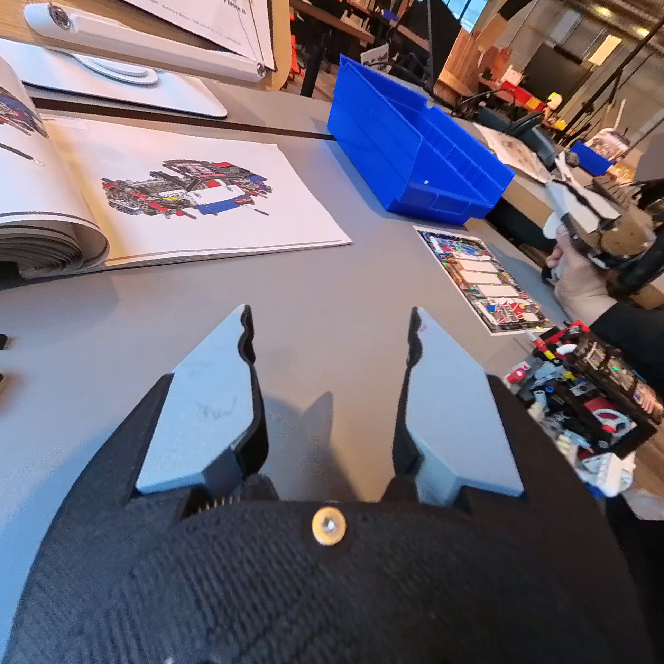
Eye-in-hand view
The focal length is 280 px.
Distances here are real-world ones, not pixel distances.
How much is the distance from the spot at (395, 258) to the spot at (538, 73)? About 7.425 meters apart.
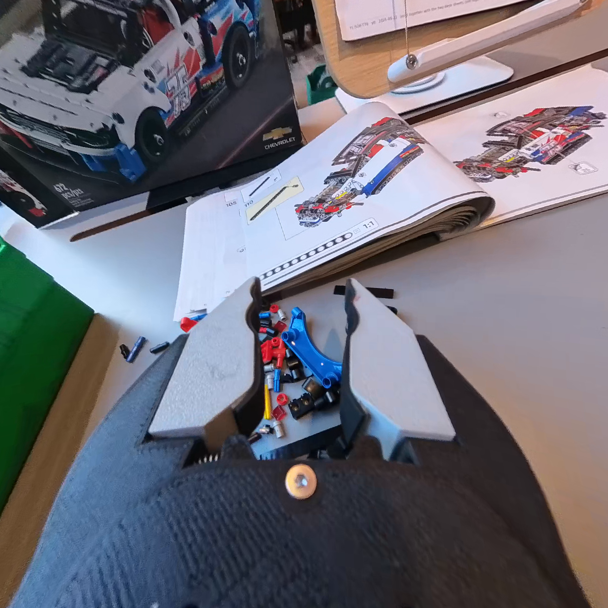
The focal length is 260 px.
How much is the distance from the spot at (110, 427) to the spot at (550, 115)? About 0.456 meters apart.
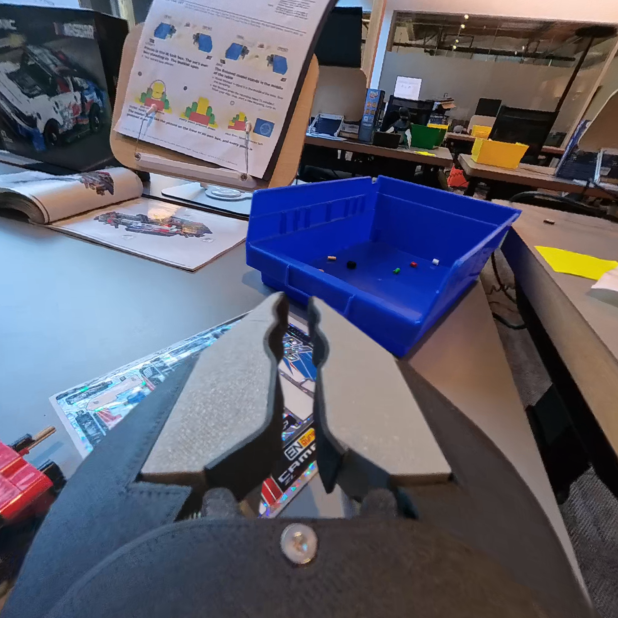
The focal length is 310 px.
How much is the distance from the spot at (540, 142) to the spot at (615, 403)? About 3.526 meters apart.
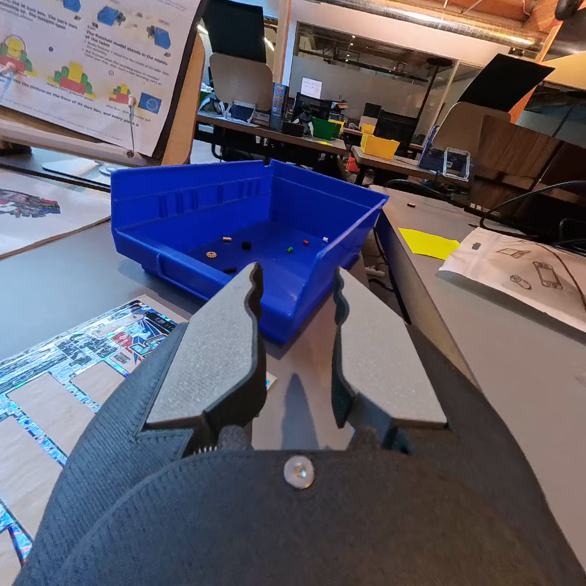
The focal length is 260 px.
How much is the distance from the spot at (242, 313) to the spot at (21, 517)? About 0.147 meters apart.
